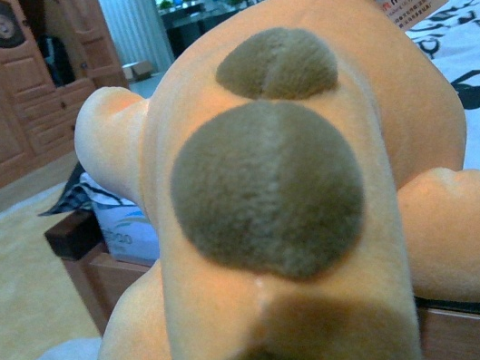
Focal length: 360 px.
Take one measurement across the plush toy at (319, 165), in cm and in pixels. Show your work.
Real span ≈ 13.6 cm
Endpoints: (83, 165), (461, 165)
Span in the image = 461 − 83 = 378 px
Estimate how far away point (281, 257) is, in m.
0.05
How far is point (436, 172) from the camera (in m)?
0.11
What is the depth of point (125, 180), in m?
0.12
